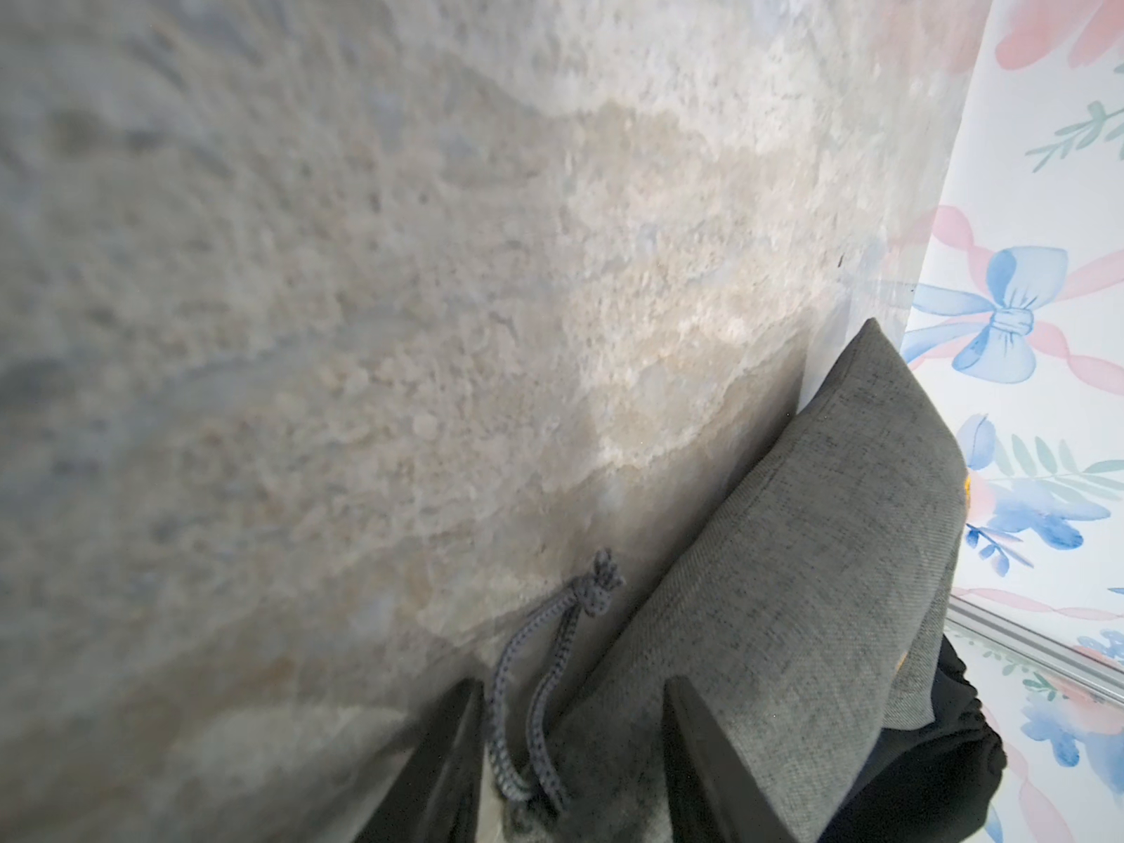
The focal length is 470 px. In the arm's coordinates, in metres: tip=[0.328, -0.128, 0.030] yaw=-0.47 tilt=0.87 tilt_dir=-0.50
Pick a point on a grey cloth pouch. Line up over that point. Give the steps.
Grey cloth pouch: at (802, 595)
Going straight down, the gripper lands at: (524, 654)
Gap right in the image ~ 0.065 m
Gap up in the image ~ -0.009 m, after correcting for the viewing angle (in raw pixels, the point is above the landing spot)
Image right, in the arm's axes = (cos(yaw), sin(yaw)) = (cos(-0.47), sin(-0.47)) = (0.892, -0.453)
Image up, in the arm's axes = (-sin(yaw), cos(yaw)) = (0.453, 0.892)
Move = gap right * image right + gap up * image up = 0.065 * (0.892, -0.453) + (-0.009) * (0.453, 0.892) = (0.054, -0.037) m
Target = tip + move = (0.328, -0.128) + (0.054, -0.037) = (0.382, -0.165) m
Length of the move = sqrt(0.054**2 + (-0.037)**2) = 0.065 m
Lined up already (within 0.02 m)? 0.065 >= 0.02, so no
